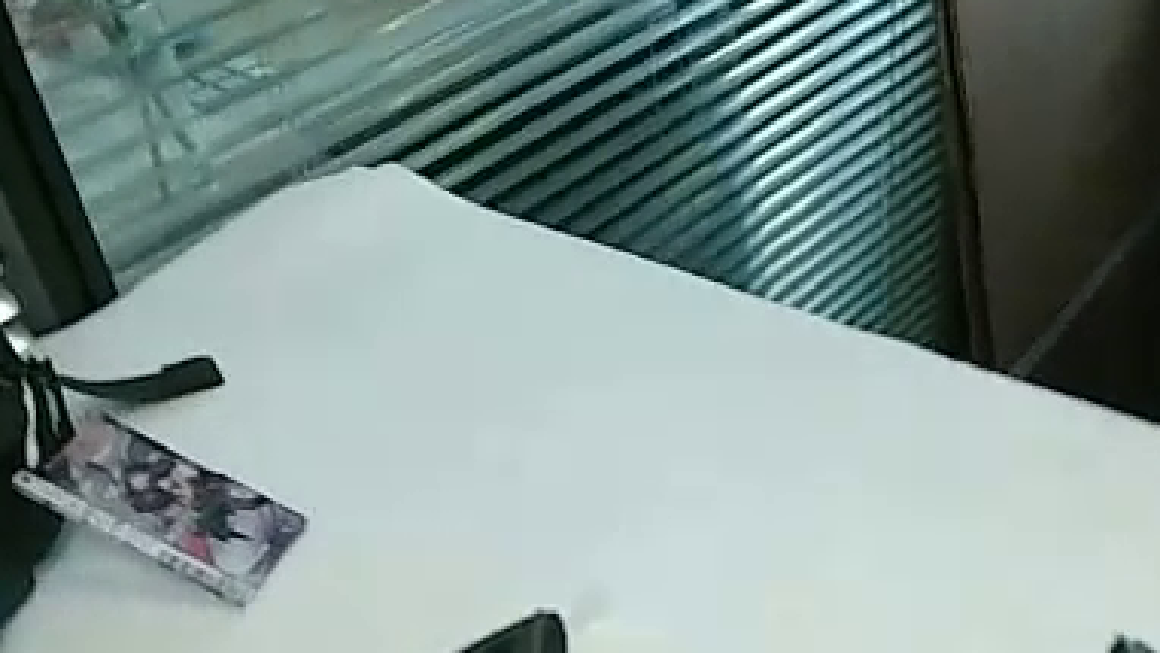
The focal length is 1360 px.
the small printed card at 189,517 len - 9.9cm
the small printed card at 189,517 depth estimate - 53.0cm
